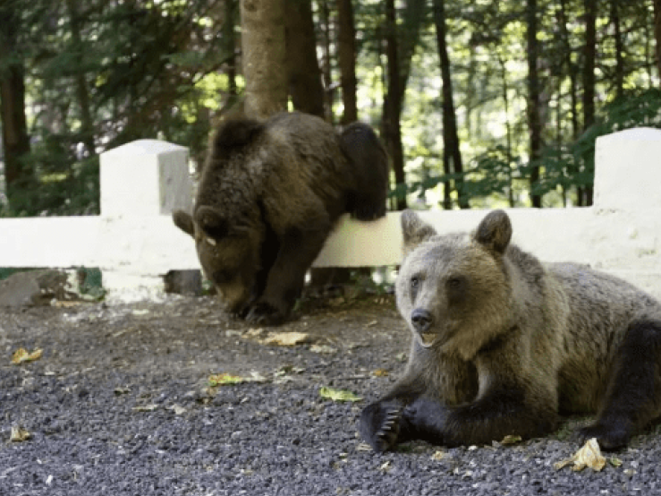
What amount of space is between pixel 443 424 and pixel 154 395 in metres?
1.89

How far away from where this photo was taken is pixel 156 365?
626 centimetres

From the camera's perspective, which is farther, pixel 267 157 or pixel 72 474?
pixel 267 157

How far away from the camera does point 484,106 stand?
20246 millimetres

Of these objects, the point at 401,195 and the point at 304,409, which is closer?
the point at 304,409

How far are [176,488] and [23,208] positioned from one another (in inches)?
348

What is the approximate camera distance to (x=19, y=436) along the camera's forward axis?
15.3ft

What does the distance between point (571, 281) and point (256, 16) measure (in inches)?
179

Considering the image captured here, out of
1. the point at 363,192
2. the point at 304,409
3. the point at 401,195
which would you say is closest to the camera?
the point at 304,409

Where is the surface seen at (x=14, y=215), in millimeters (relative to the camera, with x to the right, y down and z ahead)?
(-3724, -385, 12251)

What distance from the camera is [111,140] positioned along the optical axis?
11686 millimetres

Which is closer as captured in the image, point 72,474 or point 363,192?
point 72,474

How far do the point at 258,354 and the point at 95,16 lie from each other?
617 centimetres

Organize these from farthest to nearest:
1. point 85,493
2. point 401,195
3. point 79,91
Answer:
point 79,91, point 401,195, point 85,493

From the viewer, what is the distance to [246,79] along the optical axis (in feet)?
28.6

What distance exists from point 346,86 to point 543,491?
345 inches

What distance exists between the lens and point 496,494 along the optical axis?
3.62 meters

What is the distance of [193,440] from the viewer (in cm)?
457

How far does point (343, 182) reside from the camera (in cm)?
806

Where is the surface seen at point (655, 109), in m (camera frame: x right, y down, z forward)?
(2.84, -1.21, 9.11)

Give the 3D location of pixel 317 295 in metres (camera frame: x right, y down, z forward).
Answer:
(-0.11, 0.39, 8.64)

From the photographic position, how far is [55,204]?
11964mm

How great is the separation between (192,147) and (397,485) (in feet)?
26.6
